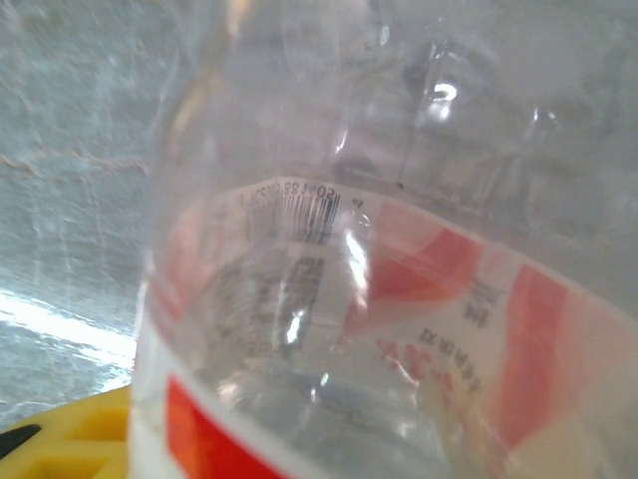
the bottle located at (x=400, y=300) depth estimate - 14.1 centimeters
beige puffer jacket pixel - Not in this picture
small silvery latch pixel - No small silvery latch visible
point (x=213, y=329) camera distance - 12.4 centimeters
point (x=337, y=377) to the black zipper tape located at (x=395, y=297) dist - Black zipper tape not visible
